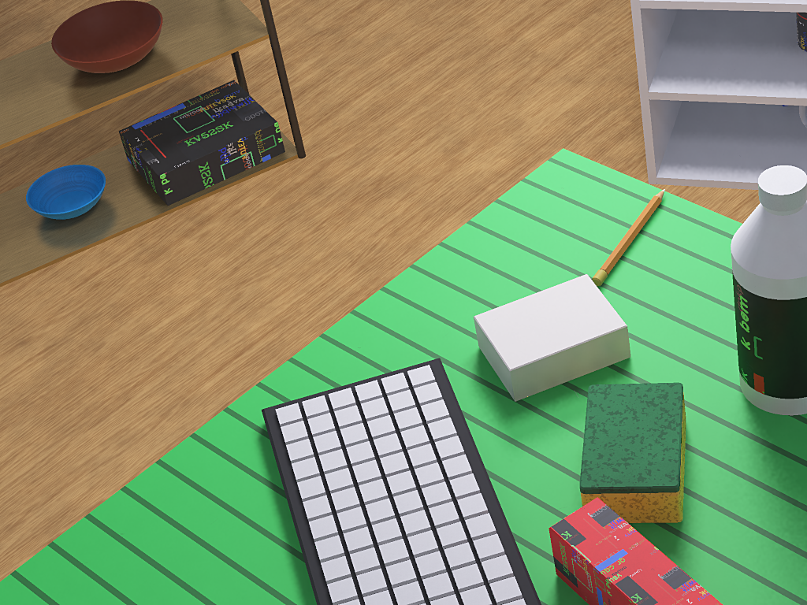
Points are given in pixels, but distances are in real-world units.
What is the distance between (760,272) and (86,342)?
1709 millimetres

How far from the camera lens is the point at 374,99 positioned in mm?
3120

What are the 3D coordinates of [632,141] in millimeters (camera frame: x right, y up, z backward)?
(348, 245, -2920)

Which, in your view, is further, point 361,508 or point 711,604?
point 361,508

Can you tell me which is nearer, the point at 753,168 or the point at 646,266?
the point at 646,266

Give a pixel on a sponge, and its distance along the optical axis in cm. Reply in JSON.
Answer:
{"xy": [635, 450], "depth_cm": 121.5}

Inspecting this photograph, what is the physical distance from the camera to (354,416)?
1.307m

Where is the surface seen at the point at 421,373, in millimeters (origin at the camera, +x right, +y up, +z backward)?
(12, -49, -1329)

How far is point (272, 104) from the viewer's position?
3.159 metres

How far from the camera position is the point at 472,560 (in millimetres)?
1189

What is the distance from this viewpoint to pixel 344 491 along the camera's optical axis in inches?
49.35

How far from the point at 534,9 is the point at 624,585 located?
223.6 centimetres

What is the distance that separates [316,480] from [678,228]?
0.356 meters

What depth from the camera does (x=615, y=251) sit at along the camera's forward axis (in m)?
1.411

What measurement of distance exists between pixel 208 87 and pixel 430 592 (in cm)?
215.3

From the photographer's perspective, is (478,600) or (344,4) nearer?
(478,600)

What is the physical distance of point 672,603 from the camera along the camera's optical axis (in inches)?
43.44

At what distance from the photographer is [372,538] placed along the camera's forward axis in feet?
4.007

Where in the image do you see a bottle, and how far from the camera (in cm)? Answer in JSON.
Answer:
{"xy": [773, 294], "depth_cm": 120.0}
